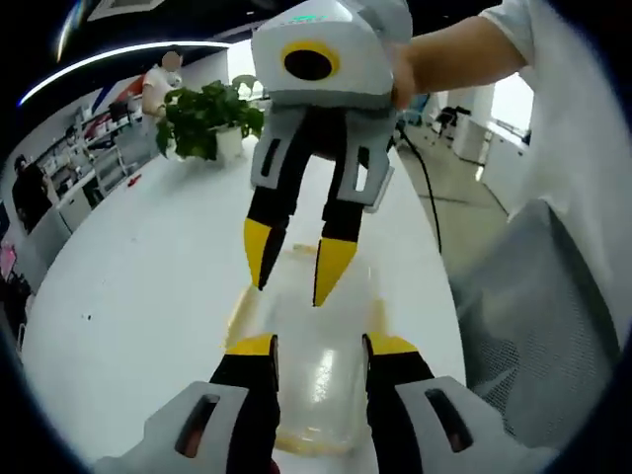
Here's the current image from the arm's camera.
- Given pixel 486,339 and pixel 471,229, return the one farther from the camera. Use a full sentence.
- Of pixel 486,339 and pixel 471,229, the more distant from the viewpoint is pixel 471,229.
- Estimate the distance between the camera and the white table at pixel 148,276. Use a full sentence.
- Looking through the camera, the white table at pixel 148,276 is about 0.264 m away.
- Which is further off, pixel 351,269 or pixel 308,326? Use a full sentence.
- Between pixel 351,269 and pixel 308,326, the one lying at greater depth is pixel 351,269.
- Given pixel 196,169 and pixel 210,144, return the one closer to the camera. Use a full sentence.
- Of pixel 196,169 and pixel 210,144, the shallower in depth is pixel 210,144.
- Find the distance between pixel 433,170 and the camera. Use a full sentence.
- The distance between the camera and pixel 433,170 comes out to 2.411 m.
